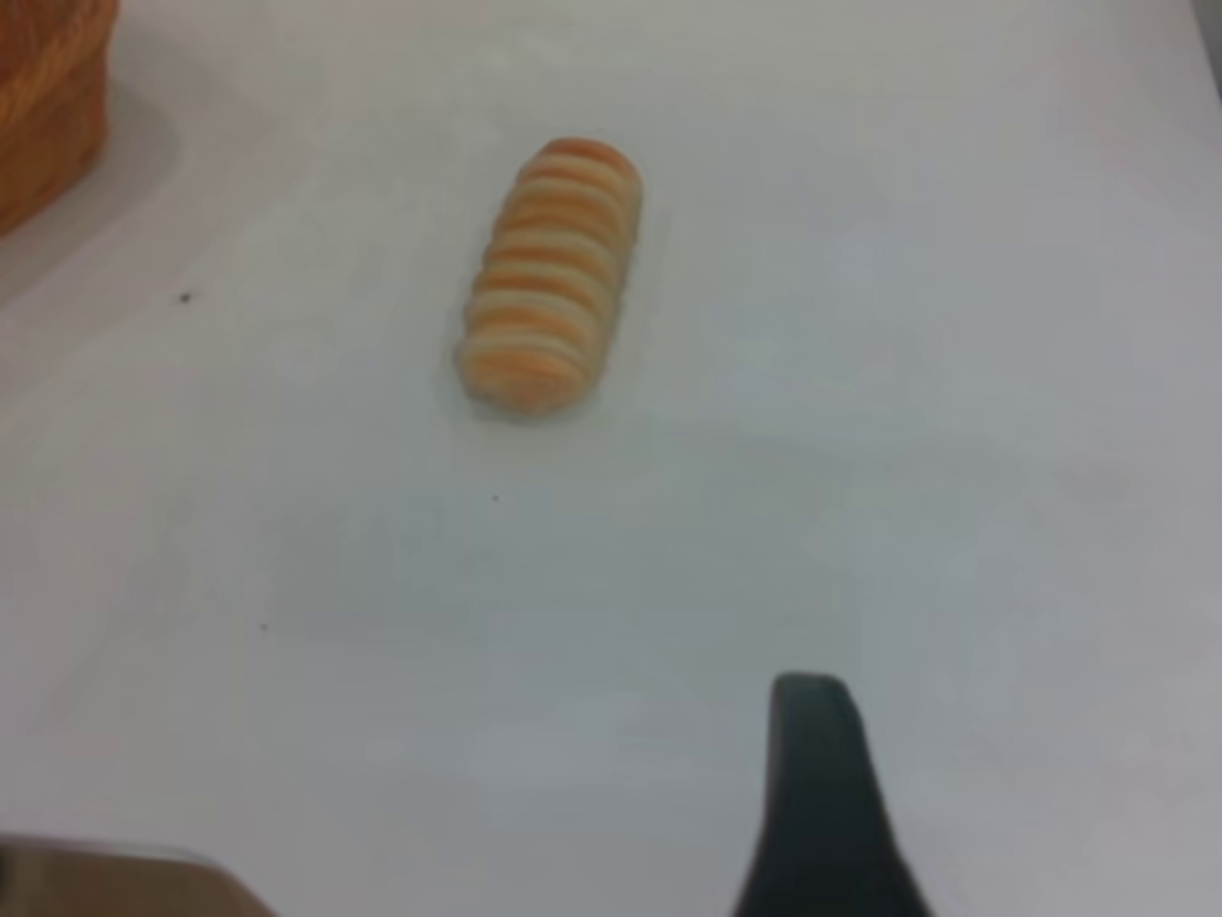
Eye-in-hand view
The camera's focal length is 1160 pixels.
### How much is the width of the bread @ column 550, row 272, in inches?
2.5 inches or so.

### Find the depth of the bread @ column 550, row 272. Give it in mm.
Approximately 493 millimetres.

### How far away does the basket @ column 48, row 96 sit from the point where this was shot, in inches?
The basket @ column 48, row 96 sits about 18.8 inches away.

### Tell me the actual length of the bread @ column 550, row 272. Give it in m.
Roughly 0.132 metres.

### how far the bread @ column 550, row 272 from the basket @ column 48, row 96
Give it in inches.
That's roughly 8.5 inches.

